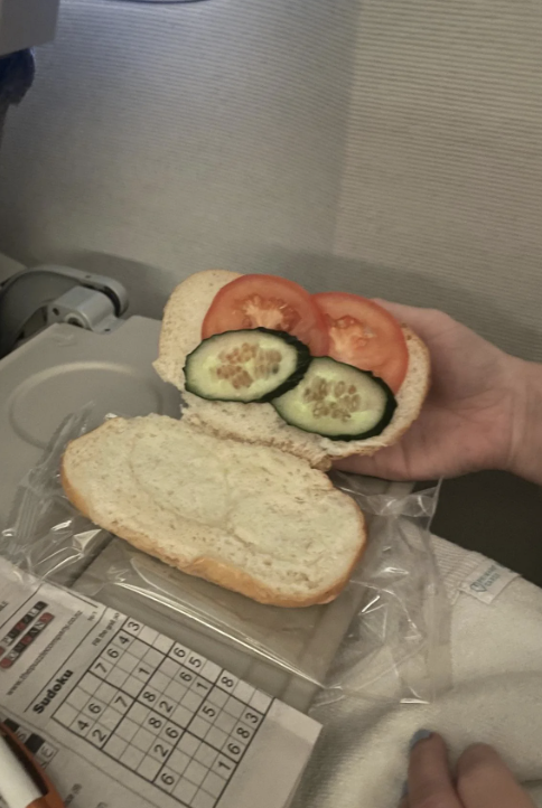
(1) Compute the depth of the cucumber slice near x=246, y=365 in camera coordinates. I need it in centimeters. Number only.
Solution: 32.9
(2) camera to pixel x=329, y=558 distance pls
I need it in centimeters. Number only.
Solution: 29.7
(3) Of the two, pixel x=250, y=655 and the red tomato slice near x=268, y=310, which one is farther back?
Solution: red tomato slice near x=268, y=310
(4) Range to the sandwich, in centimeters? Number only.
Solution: 33.7
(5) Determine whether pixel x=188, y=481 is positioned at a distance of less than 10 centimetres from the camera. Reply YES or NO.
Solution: NO
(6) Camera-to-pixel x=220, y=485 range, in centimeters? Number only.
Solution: 31.7
